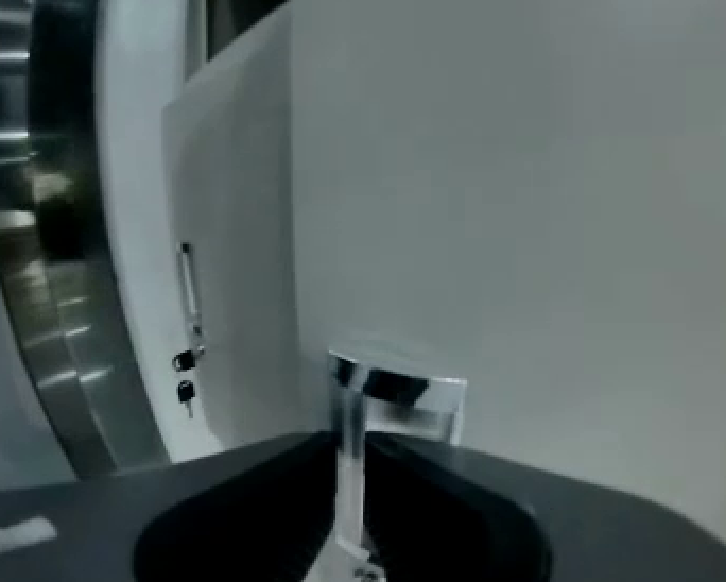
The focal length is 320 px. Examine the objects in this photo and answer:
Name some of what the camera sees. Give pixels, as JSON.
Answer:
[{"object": "locker door", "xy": [625, 151]}]

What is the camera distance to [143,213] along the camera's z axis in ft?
1.091

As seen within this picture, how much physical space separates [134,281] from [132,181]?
0.402ft

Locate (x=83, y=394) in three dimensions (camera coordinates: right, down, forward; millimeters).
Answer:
(-367, 143, 334)

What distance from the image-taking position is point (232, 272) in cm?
27.3

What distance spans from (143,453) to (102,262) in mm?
290

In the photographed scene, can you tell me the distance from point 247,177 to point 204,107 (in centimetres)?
11.2

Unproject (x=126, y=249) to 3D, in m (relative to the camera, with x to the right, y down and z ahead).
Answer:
(-0.286, -0.047, 0.331)

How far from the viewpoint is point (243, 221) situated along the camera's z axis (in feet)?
0.812

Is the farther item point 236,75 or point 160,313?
point 160,313

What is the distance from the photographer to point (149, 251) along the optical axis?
13.70 inches

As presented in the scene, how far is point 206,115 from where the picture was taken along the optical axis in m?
0.263

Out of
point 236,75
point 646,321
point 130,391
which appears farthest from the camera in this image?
point 130,391

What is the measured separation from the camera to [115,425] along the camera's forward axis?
1.202 ft

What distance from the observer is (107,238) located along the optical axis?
31.5 cm

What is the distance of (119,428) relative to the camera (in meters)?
0.370

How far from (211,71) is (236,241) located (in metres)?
0.173

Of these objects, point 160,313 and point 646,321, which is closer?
point 646,321
